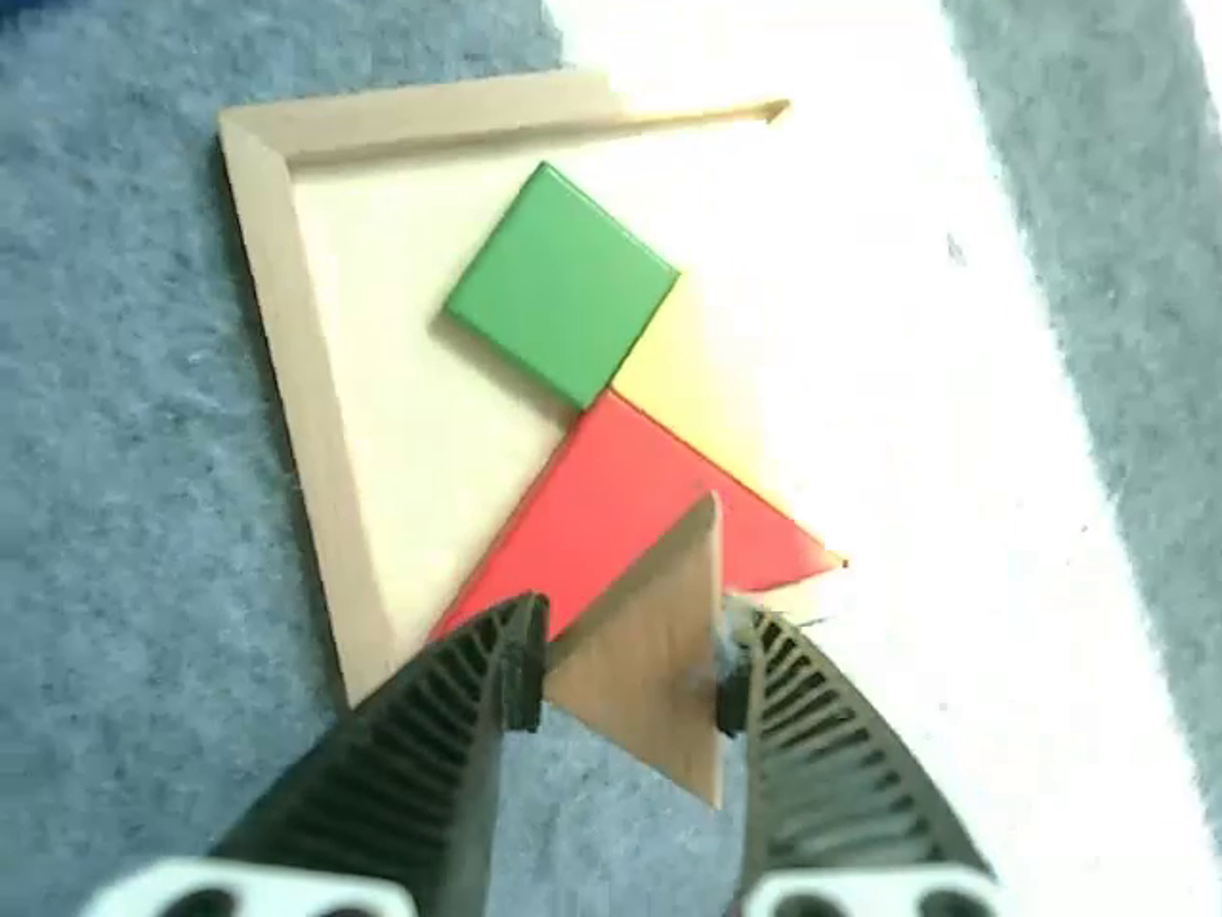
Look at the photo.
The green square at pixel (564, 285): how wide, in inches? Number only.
1.4

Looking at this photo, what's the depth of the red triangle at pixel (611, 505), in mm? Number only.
179

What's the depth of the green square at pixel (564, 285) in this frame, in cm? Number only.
17.2

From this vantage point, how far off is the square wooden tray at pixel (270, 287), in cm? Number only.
16.2

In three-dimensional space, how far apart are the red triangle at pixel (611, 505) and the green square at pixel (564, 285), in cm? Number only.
4.6

